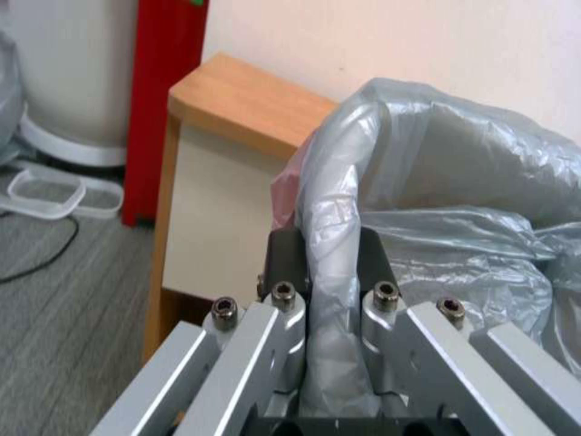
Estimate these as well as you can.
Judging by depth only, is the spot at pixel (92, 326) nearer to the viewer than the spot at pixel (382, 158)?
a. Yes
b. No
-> b. No
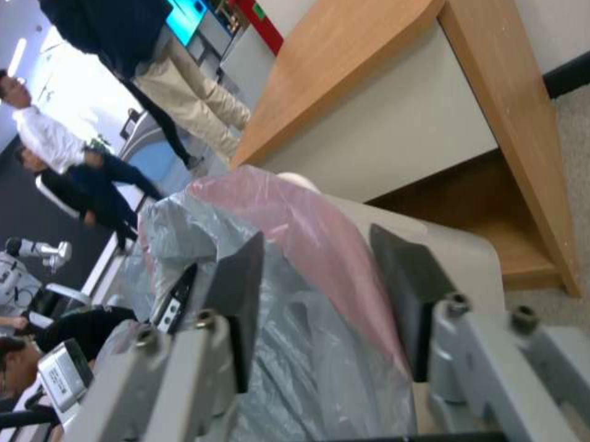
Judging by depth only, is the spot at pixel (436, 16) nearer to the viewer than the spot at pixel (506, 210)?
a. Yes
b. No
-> a. Yes
